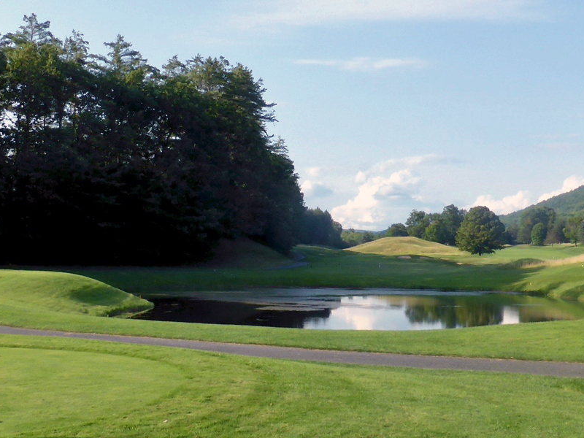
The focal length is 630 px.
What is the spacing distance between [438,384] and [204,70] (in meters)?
63.3

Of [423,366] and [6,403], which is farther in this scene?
[423,366]

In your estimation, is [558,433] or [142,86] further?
[142,86]

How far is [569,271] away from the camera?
4360 centimetres

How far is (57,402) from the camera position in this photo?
23.4 feet

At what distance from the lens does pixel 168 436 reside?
6385mm

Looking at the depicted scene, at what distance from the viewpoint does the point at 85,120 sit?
48606 mm

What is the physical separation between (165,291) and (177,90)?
24054 millimetres

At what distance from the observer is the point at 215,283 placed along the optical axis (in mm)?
42774

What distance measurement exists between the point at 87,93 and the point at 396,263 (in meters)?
36.2

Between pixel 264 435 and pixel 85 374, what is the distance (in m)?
3.57

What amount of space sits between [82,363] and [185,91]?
158ft

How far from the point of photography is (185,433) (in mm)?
6525

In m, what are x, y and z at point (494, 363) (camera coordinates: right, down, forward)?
(4.53, 3.22, 14.05)

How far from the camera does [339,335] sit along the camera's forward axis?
58.6 ft

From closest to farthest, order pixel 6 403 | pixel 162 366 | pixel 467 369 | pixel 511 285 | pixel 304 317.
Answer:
pixel 6 403
pixel 162 366
pixel 467 369
pixel 304 317
pixel 511 285

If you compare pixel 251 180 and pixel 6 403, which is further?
pixel 251 180

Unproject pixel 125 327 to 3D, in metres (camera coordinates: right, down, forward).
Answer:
(-4.84, 3.15, 18.29)

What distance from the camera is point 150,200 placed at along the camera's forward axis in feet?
161

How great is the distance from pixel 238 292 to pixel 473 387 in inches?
1117

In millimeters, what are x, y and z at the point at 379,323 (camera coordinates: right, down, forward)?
(3673, 4380, 26468)

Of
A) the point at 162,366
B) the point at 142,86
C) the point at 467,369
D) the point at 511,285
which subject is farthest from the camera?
the point at 142,86

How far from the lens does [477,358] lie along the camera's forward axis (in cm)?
1461
